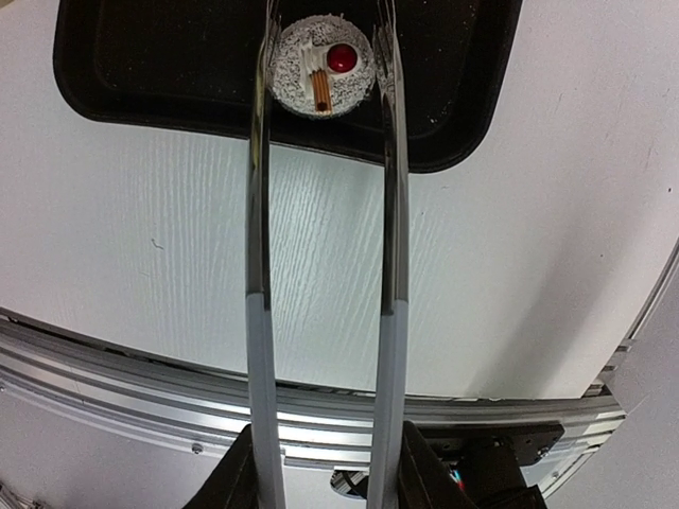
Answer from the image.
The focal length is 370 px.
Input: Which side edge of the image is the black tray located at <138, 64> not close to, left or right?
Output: Right.
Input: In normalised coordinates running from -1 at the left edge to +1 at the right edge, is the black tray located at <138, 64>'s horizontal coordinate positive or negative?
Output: Negative.
